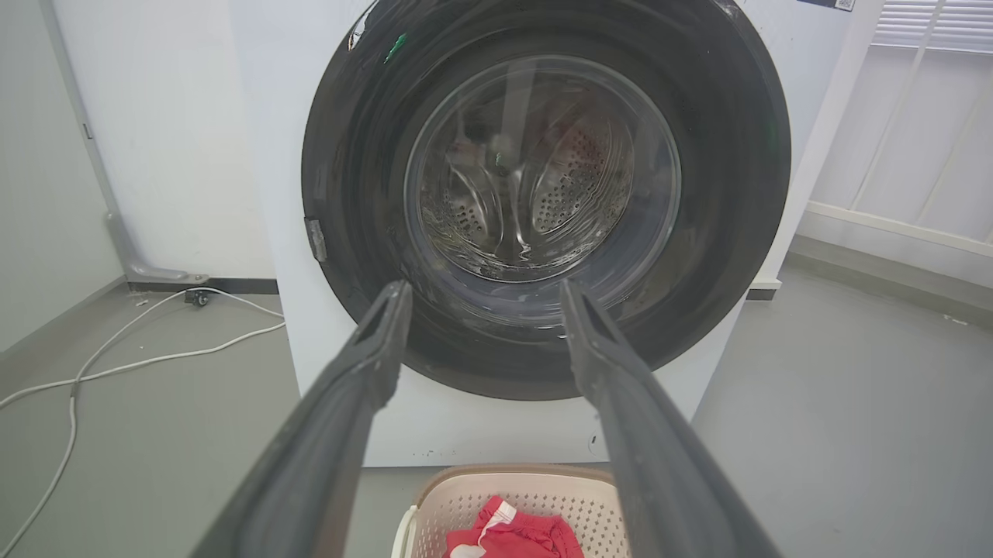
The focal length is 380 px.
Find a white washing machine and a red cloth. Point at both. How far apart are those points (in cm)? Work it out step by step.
White washing machine: pixel (512, 146), depth: about 43.8 cm
Red cloth: pixel (508, 533), depth: about 48.1 cm
Offset across the image: about 48.3 cm
Depth offset = 48.1 - 43.8 = 4.3 cm
Distance = sqrt(offset across the image^2 + depth offset^2) = sqrt(48.3^2 + 4.3^2) = 48.5 cm
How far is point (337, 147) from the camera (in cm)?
35.9
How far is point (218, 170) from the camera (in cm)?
94.0
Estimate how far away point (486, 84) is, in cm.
37.7
